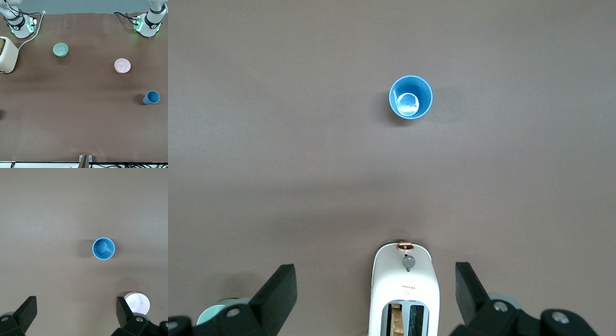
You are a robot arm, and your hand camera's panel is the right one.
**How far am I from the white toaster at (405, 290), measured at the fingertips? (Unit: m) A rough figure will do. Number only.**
0.37

